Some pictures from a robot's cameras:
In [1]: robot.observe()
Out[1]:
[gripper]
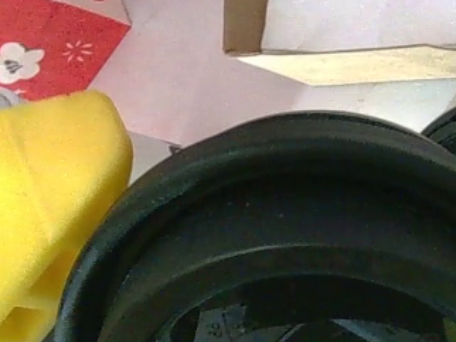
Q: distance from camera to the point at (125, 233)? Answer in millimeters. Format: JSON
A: {"value_mm": 85}
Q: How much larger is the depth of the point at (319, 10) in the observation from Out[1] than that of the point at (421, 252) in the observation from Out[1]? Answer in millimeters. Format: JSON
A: {"value_mm": 149}
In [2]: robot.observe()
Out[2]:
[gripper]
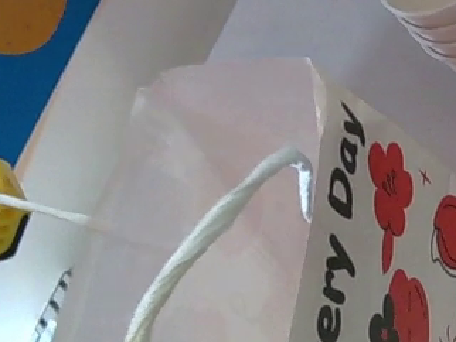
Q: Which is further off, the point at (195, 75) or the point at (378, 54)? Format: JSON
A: {"value": "point at (378, 54)"}
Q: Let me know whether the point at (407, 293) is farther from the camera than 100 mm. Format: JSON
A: {"value": true}
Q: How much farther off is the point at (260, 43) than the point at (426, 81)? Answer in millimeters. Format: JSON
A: {"value_mm": 205}
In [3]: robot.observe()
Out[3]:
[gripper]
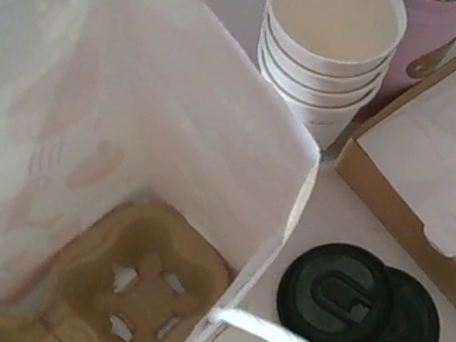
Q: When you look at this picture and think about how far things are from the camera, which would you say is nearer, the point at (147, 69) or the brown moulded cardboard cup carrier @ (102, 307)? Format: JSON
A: {"value": "point at (147, 69)"}
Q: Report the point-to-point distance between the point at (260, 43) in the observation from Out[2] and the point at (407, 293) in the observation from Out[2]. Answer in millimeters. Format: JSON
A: {"value_mm": 513}
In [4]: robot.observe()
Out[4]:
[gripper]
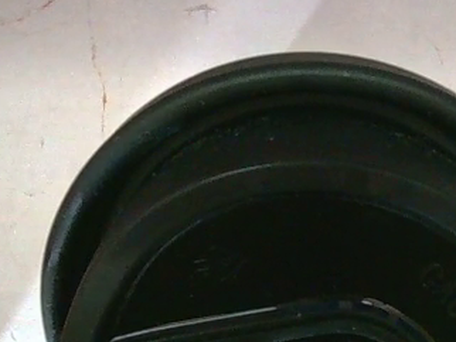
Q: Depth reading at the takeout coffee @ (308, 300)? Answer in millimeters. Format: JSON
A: {"value_mm": 77}
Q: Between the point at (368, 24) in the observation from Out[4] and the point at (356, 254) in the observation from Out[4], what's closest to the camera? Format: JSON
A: {"value": "point at (356, 254) in the observation from Out[4]"}
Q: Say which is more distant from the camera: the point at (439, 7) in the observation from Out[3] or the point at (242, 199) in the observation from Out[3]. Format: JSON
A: {"value": "point at (439, 7) in the observation from Out[3]"}
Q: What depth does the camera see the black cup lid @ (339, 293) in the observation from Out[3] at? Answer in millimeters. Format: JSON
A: {"value_mm": 397}
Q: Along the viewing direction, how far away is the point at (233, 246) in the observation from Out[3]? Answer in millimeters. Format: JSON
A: {"value_mm": 344}
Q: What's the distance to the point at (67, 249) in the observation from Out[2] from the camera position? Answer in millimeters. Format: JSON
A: {"value_mm": 804}
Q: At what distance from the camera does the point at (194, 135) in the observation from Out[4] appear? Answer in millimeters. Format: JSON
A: {"value_mm": 88}
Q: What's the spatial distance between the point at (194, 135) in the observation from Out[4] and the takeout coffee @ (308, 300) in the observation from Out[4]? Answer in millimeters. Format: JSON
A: {"value_mm": 31}
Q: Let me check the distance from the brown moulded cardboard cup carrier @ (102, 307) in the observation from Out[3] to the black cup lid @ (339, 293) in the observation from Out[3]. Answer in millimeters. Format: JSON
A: {"value_mm": 168}
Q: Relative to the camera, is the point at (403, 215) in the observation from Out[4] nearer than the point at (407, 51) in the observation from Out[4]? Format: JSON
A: {"value": true}
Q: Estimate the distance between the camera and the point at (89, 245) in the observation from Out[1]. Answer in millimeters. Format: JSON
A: {"value_mm": 87}
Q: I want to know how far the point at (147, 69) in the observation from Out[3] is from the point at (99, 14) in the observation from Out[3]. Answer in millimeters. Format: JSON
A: {"value_mm": 35}
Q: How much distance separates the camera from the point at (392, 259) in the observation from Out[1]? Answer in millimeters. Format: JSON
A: {"value_mm": 68}
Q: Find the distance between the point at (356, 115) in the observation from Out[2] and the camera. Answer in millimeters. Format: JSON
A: {"value_mm": 202}
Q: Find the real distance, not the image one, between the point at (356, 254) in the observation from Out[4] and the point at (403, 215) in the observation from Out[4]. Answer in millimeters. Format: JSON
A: {"value_mm": 9}
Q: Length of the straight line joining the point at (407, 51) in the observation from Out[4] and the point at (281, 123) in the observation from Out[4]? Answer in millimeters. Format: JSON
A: {"value_mm": 109}
